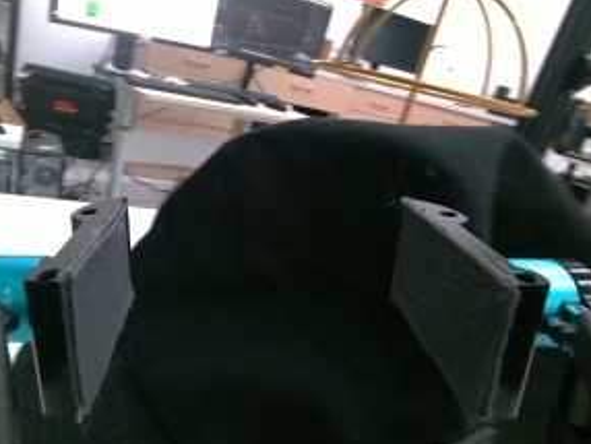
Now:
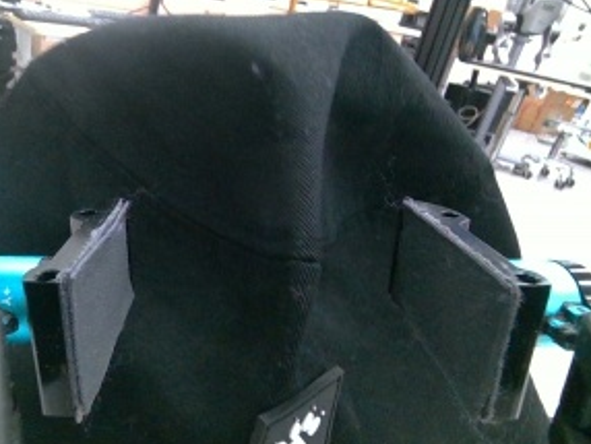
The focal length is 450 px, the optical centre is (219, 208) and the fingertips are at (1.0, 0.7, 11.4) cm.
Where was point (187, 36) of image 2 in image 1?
[367, 140]
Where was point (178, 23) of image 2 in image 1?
[358, 128]
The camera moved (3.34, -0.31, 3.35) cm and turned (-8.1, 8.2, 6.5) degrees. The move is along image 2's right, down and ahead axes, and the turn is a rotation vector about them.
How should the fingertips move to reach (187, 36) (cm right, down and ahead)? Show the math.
Same point in image 1: (367, 140)
Lens distortion: small
With the camera's turn undone = (367, 140) rotated by (8.1, -8.2, -6.5) degrees = (290, 64)
Parallax in x = 290 - 187 = 103 px
Pixels from centre = 290 - 219 = 71 px
Depth = (focal length * move right - pixels from centre * move ahead) / parallax = (450 * 3.34 - 71 * 3.35) / 103 = (1503 - 237.85) / 103 = 1265.15 / 103 = 12.3 cm
Right of the camera = (x - centre x) * depth / focal length = (187 - 219) * 12.3 / 450 = -0.9 cm
Down from the camera = (y - centre y) * depth / focal length = (36 - 208) * 12.3 / 450 = -4.7 cm
Offset = (right, down, depth) - fingertips = (-0.9, -4.7, 12.3) - (1.0, 0.7, 11.4) = (-1.9, -5.4, 0.9) cm
Is that point where the fingertips would close? no
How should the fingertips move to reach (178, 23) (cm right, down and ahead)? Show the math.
Same point in image 1: (358, 128)
Lens distortion: small
With the camera's turn undone = (358, 128) rotated by (8.1, -8.2, -6.5) degrees = (280, 52)
Parallax in x = 280 - 178 = 102 px
Pixels from centre = 280 - 219 = 61 px
Depth = (focal length * move right - pixels from centre * move ahead) / parallax = (450 * 3.34 - 61 * 3.35) / 102 = (1503 - 204.35) / 102 = 1298.65 / 102 = 12.7 cm
Right of the camera = (x - centre x) * depth / focal length = (178 - 219) * 12.7 / 450 = -1.2 cm
Down from the camera = (y - centre y) * depth / focal length = (23 - 208) * 12.7 / 450 = -5.2 cm
Offset = (right, down, depth) - fingertips = (-1.2, -5.2, 12.7) - (1.0, 0.7, 11.4) = (-2.2, -5.9, 1.3) cm
Is that point where the fingertips would close? no
